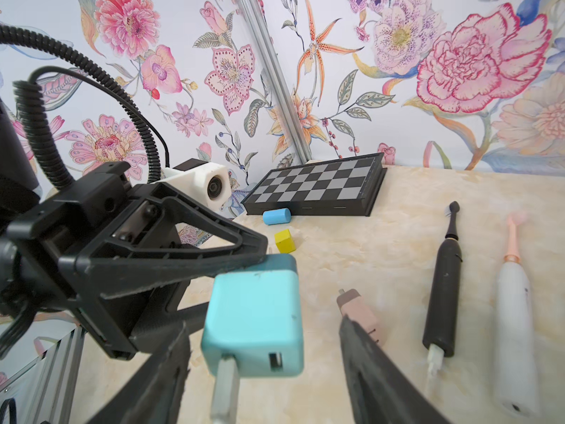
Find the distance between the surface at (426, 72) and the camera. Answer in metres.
0.418 m
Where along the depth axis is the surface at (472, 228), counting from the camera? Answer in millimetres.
339 mm
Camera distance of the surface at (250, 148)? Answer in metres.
0.702 m
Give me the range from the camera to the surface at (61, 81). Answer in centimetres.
43.8 cm
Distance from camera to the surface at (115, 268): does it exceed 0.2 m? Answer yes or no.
no
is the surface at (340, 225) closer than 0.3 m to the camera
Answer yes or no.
no
